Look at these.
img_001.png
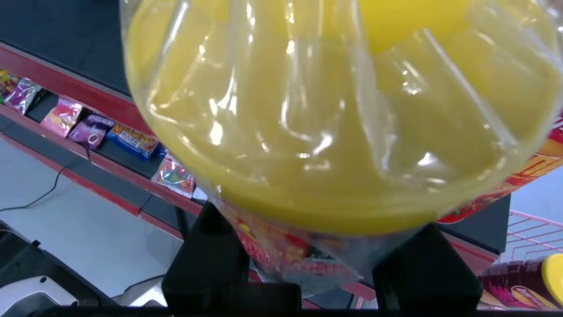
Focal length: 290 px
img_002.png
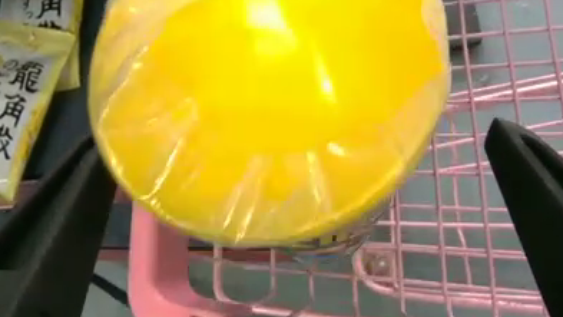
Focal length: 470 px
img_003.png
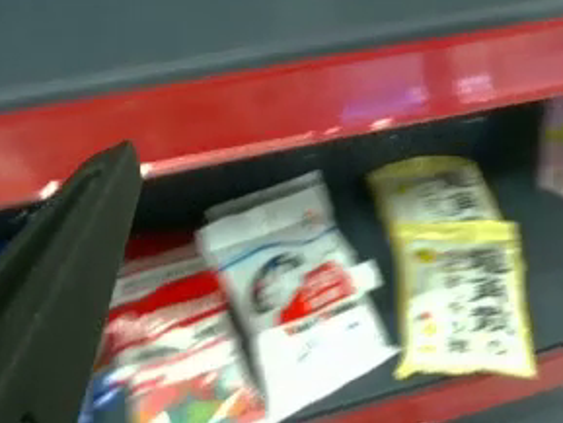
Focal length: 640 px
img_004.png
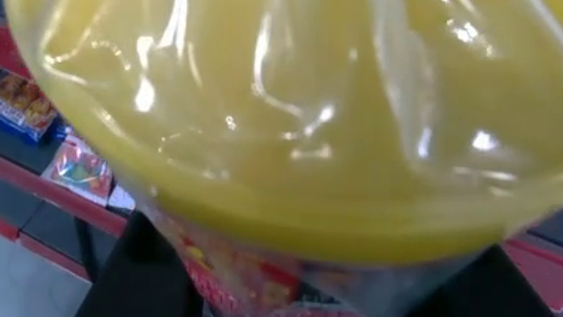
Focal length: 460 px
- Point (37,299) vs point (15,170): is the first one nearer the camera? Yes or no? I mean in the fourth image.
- no
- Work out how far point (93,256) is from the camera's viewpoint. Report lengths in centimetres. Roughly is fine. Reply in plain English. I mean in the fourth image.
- It's 109 cm away.
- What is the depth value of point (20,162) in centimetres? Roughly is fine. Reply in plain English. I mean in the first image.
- Point (20,162) sits about 140 cm away.
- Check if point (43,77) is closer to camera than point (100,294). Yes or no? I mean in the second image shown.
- yes
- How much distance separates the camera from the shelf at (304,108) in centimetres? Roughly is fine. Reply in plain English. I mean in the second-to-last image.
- Around 31 cm.
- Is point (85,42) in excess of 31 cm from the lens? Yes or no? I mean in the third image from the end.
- yes
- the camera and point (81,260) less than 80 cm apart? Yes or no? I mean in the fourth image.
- no
